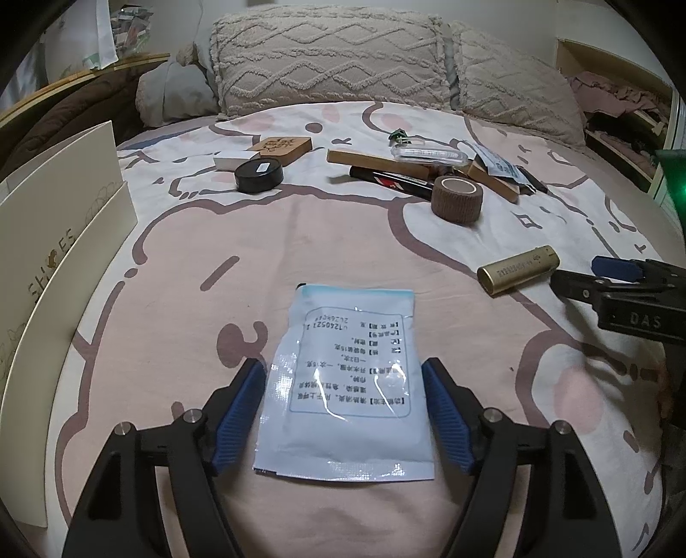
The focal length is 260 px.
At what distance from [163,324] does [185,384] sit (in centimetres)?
4.3

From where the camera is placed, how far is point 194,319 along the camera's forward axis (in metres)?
0.130

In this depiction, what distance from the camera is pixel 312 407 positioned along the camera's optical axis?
0.094m

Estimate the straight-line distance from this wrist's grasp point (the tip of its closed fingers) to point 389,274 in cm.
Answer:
5.8

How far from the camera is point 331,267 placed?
155 mm

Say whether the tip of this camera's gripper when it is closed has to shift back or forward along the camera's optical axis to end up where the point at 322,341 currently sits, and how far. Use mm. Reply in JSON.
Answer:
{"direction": "back", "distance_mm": 18}

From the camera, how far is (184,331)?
0.409 feet

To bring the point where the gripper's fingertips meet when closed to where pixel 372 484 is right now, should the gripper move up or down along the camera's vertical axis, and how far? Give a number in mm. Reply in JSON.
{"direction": "down", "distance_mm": 36}

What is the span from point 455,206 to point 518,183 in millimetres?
149

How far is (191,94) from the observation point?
0.507m

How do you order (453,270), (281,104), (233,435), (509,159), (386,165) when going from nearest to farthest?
1. (233,435)
2. (453,270)
3. (386,165)
4. (509,159)
5. (281,104)

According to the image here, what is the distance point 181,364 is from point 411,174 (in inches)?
9.31

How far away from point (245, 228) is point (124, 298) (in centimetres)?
10.6

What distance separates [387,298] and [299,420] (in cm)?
7.3

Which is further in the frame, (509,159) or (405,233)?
(509,159)

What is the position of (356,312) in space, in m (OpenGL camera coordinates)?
(0.008, -0.008, -0.124)

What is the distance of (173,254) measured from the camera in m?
0.168

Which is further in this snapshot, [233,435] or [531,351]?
[531,351]

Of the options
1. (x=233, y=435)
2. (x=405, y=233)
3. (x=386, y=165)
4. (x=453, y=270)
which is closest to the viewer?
(x=233, y=435)

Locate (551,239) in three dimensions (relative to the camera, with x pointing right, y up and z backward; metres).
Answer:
(0.190, 0.049, -0.177)

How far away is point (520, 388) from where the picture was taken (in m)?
0.099

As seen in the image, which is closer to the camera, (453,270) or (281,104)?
(453,270)

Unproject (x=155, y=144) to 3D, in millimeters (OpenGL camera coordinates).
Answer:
(-328, 267, -326)

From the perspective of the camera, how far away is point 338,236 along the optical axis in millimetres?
173

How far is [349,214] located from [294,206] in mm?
46

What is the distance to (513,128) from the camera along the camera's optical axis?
59.2 centimetres

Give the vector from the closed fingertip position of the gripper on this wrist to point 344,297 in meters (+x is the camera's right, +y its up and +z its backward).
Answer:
(0.003, 0.034, 0.000)
